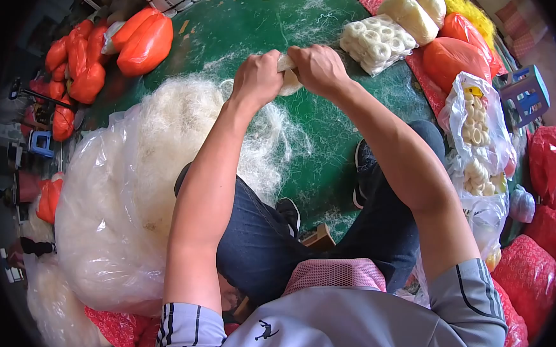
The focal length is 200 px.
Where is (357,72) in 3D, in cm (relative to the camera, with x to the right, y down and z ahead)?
(38.8, -50.0, 81.0)

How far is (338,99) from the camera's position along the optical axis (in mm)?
283

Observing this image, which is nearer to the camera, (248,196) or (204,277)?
(204,277)

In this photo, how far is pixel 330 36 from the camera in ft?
2.699

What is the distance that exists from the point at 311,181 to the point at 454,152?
772 millimetres

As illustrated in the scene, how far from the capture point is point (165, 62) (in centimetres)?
100.0

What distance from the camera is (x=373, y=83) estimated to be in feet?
2.598

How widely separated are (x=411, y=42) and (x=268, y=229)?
102.1 centimetres

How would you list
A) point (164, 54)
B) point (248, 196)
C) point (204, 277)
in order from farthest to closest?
point (164, 54) → point (248, 196) → point (204, 277)

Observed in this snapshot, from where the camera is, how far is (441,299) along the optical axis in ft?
0.424

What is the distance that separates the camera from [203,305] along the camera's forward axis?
192mm

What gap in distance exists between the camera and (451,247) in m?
0.159

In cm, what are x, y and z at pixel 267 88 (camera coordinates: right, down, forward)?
(-1.8, -13.7, 29.4)

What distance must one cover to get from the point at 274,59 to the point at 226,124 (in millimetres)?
136

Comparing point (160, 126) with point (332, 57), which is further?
point (160, 126)

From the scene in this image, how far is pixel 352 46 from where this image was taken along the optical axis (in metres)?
0.743

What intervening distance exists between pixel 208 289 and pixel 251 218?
0.561ft

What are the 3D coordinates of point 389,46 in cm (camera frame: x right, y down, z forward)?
(49.8, -57.5, 63.8)

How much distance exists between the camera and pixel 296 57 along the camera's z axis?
0.934 ft

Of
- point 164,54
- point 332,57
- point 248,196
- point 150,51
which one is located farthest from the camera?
point 164,54

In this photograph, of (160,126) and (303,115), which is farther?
(303,115)

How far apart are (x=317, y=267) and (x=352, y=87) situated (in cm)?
32.2

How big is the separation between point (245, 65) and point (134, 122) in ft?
2.115
